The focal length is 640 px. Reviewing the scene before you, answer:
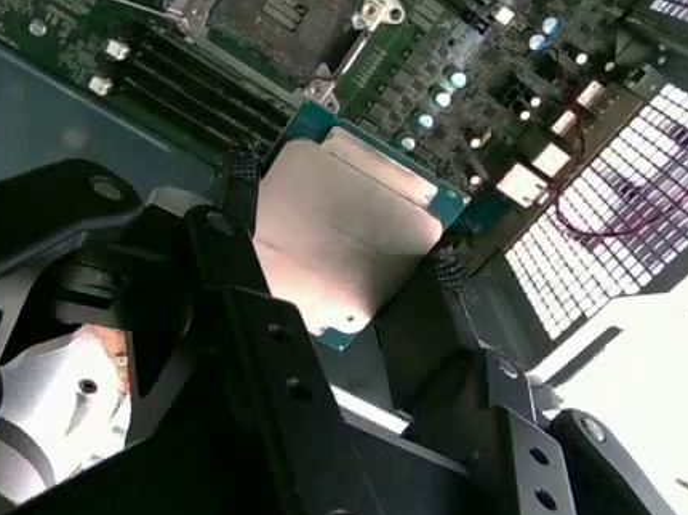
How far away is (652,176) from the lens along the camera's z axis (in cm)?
28.6

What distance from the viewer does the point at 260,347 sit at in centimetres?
8.0

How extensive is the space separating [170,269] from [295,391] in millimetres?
36

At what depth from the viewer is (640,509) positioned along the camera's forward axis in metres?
0.097

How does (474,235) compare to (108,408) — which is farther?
(108,408)

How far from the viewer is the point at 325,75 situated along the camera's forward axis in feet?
1.079

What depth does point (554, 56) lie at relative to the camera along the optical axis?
334 mm

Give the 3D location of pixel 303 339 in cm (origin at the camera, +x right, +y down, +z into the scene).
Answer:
(-0.6, 1.1, 8.8)

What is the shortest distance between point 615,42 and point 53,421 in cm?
38.2

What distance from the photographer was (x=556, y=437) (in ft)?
0.368

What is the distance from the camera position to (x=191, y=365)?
89 millimetres

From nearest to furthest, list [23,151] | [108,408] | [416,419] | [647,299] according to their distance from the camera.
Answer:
[416,419] → [647,299] → [23,151] → [108,408]

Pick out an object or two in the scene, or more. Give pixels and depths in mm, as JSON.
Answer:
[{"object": "cpu", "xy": [341, 240], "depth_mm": 146}]

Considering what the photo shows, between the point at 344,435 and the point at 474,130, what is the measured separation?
0.300 m

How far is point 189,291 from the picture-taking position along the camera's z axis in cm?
9.6

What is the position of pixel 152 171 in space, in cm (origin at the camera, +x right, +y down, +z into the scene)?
(-10.0, -4.5, 32.6)

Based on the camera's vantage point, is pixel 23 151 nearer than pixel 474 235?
Yes
